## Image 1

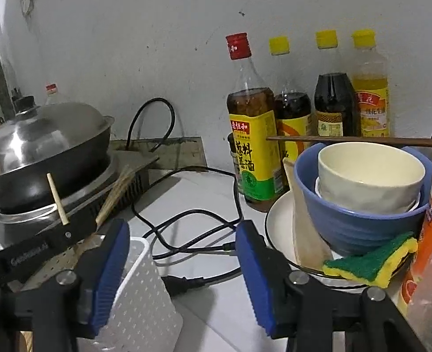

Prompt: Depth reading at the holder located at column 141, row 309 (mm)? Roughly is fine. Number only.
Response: 188

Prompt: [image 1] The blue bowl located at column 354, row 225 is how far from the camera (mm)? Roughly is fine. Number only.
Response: 208

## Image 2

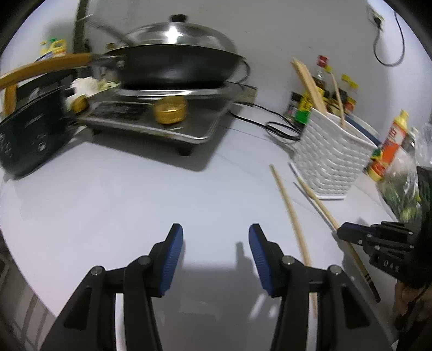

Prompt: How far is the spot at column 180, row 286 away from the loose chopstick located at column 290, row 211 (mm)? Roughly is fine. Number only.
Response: 159

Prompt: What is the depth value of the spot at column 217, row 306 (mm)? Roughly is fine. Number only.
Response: 108

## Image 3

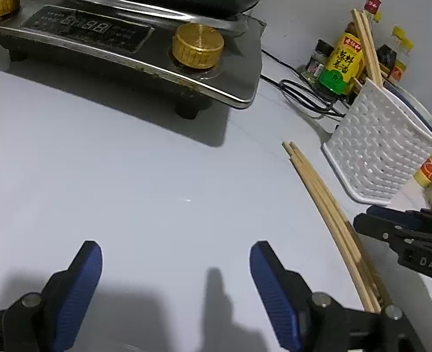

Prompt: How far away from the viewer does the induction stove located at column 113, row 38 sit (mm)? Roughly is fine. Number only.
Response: 196

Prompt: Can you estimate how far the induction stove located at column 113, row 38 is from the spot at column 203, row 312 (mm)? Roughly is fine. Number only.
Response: 220

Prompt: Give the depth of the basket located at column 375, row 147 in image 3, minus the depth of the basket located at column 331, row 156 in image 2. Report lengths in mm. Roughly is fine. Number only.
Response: 76

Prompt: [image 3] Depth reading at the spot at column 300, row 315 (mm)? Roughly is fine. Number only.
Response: 72

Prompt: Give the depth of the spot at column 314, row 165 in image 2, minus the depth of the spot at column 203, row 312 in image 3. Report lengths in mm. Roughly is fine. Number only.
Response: 78

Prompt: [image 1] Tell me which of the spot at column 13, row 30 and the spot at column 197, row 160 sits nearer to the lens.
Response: spot at column 197, row 160

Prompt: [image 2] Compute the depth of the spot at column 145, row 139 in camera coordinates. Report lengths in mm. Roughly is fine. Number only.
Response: 294

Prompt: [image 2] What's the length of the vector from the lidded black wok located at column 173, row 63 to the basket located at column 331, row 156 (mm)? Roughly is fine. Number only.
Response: 270

